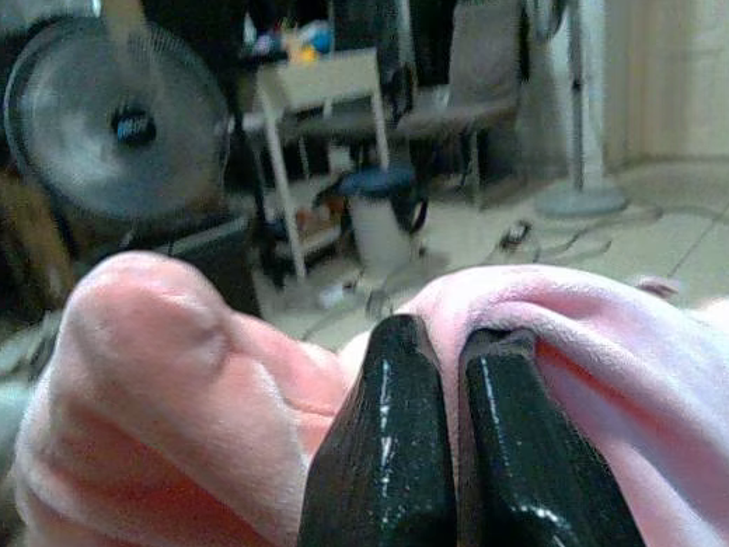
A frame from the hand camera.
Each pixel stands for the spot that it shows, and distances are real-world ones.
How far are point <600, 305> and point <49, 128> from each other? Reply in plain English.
The 3D distance between point <600, 305> and point <49, 128> comes to 1.304 m.

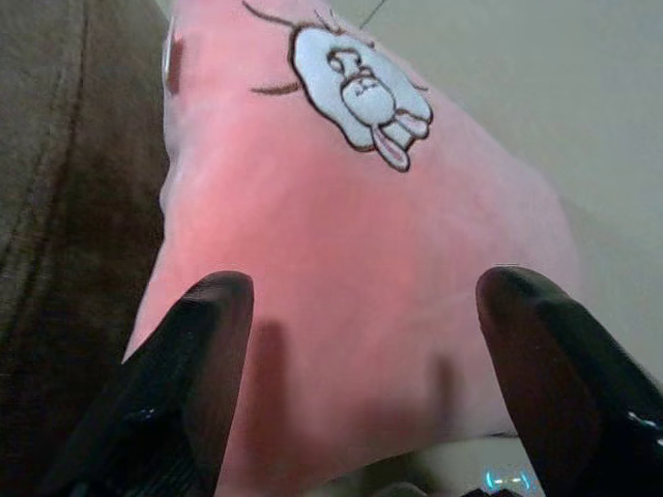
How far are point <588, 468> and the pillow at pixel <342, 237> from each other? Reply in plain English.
The 3D distance between point <588, 468> and the pillow at pixel <342, 237> comes to 0.100 m.

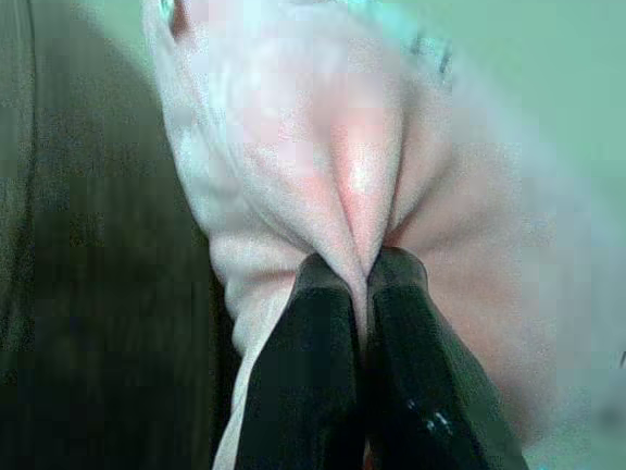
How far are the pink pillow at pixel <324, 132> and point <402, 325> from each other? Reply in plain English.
The 3D distance between the pink pillow at pixel <324, 132> and point <402, 325> comes to 0.048 m.

